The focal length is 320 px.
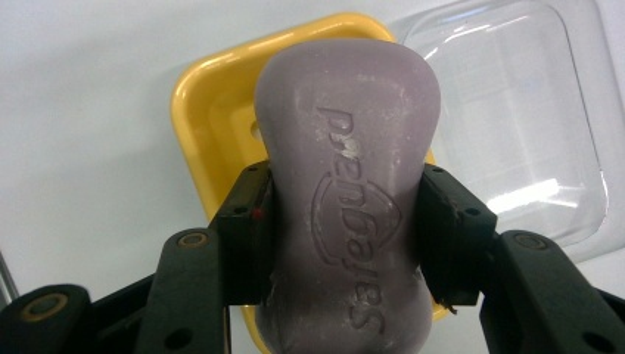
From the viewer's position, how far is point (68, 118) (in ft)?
0.504

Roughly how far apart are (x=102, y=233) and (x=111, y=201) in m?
0.017

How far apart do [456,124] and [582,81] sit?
69 millimetres

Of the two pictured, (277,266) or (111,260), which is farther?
(111,260)

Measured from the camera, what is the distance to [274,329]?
3.00 inches

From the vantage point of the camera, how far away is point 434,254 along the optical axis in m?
0.075

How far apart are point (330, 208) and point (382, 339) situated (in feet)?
0.103

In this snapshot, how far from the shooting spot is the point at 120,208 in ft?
0.517

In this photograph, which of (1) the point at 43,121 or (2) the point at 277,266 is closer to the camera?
(2) the point at 277,266

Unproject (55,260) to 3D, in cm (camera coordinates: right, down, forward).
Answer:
(-12.8, 4.1, 15.8)

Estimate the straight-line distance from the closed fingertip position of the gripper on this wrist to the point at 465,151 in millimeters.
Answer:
86

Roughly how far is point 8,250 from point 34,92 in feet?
0.258

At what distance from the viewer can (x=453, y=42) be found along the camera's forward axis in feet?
0.518

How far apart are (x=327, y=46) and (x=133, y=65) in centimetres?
12.1

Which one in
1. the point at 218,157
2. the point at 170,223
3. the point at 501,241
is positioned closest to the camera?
the point at 501,241

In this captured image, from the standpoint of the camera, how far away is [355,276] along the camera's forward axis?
7.1 centimetres

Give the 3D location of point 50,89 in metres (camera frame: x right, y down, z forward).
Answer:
(-0.126, -0.042, 0.152)

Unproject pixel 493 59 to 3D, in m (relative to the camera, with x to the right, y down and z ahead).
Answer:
(0.090, -0.059, 0.159)

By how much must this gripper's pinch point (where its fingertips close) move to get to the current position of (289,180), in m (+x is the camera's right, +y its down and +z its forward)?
(-0.015, -0.007, -0.038)

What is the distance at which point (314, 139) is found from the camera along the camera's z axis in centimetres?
7.2

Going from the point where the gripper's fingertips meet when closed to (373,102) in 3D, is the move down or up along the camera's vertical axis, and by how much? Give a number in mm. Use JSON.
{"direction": "up", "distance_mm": 24}

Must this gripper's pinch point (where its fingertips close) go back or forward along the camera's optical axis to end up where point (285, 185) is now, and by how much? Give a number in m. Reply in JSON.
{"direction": "back", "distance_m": 0.037}

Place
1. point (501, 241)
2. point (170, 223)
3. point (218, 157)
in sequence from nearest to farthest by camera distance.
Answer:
point (501, 241), point (218, 157), point (170, 223)

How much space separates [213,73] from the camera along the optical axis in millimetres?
122

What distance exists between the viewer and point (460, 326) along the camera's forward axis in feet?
0.549

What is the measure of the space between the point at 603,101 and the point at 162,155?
22.5 centimetres

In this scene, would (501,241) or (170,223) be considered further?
(170,223)
